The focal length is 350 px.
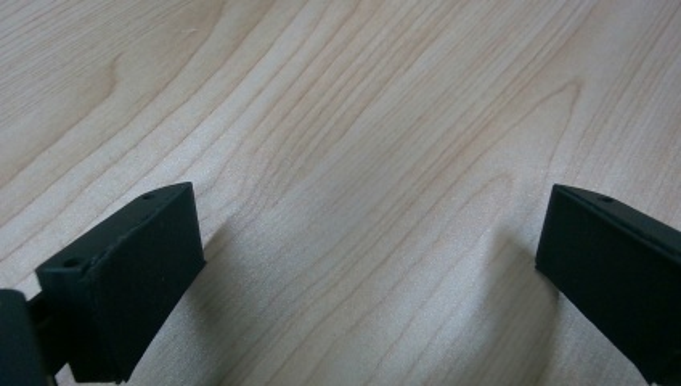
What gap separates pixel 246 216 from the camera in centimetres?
10.3

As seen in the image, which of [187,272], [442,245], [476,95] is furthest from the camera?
[476,95]

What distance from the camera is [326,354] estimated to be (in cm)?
8.8

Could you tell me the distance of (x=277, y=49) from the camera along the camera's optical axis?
5.07 inches

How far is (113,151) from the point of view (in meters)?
0.11

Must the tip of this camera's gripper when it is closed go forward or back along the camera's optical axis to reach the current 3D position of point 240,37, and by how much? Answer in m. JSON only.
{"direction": "forward", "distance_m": 0.019}

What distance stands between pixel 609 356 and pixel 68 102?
18.0cm

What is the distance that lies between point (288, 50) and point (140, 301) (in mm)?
99

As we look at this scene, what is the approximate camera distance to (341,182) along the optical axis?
0.11 metres

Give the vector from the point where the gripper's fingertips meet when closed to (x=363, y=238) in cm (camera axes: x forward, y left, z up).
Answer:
(-1.2, 0.3, -1.1)

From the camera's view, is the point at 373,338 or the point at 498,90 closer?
the point at 373,338

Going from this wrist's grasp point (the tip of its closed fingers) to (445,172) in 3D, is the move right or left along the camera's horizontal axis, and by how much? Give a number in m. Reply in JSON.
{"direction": "right", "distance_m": 0.023}

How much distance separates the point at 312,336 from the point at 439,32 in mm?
116

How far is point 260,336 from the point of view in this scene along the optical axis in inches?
3.53

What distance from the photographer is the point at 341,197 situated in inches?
4.14

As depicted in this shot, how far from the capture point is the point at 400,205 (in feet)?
0.34

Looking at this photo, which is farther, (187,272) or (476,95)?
(476,95)

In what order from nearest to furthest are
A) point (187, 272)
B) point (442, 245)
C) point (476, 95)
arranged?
1. point (187, 272)
2. point (442, 245)
3. point (476, 95)

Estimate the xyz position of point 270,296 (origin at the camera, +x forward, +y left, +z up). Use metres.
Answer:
(0.094, 0.019, -0.028)

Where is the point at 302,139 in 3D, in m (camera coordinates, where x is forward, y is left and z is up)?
(0.113, 0.012, 0.018)

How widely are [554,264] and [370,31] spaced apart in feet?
0.33

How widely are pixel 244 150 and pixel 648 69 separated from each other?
0.481 feet

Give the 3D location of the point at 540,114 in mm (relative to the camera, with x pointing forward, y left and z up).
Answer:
(118, -68, 27)

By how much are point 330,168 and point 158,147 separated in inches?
2.20

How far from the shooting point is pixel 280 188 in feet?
0.35

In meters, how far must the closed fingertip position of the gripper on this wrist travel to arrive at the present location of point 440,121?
0.04

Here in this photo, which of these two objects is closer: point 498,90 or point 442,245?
point 442,245
